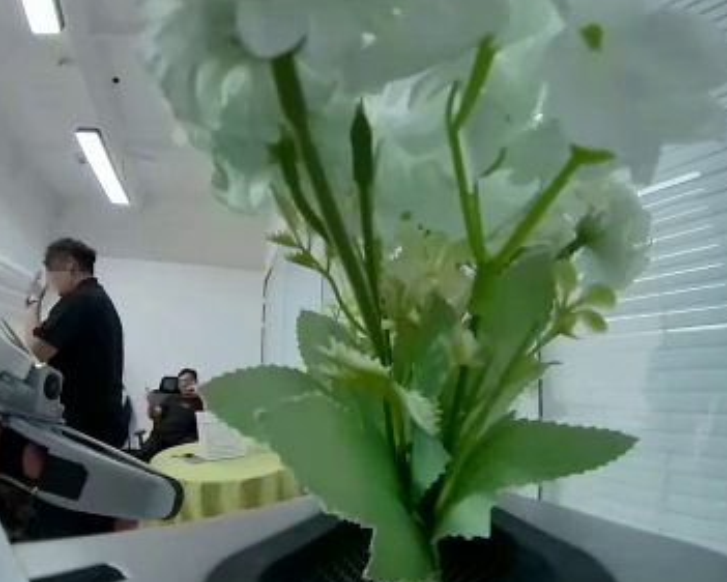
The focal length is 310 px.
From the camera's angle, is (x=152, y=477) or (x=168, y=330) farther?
(x=168, y=330)

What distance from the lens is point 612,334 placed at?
28.9 centimetres

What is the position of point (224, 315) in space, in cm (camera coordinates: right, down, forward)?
(-174.8, 28.1, 388.8)

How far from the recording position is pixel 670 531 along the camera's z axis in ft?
0.553

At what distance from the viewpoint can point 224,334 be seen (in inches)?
150.17

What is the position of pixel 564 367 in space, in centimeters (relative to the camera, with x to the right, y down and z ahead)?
(25.7, 9.5, 34.2)

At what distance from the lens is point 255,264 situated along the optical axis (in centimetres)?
432.7

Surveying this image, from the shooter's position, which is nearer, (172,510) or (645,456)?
(172,510)

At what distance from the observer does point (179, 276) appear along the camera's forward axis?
393.3 centimetres

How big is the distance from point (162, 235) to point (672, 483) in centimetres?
492.1

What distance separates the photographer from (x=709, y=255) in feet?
0.651

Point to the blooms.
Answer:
(429, 65)

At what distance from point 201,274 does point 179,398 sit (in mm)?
1712

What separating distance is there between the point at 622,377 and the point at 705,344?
9.9 centimetres

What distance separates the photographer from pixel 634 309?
0.269m

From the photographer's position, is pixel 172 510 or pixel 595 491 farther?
pixel 595 491

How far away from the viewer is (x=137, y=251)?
161.20 inches

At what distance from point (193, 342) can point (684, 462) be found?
4.277 m
